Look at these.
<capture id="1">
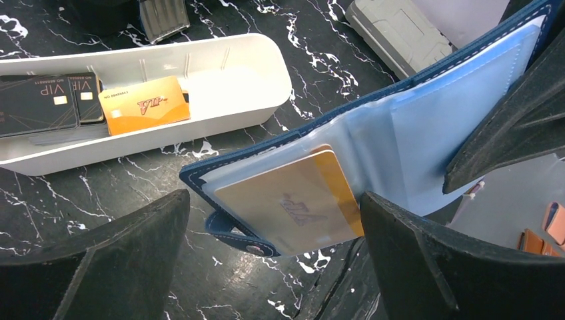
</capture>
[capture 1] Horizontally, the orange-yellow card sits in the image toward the left.
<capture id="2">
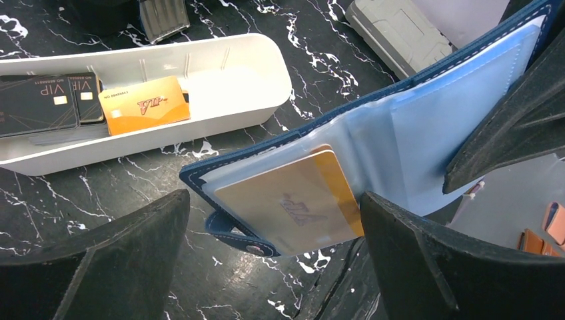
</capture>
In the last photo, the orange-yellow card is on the left.
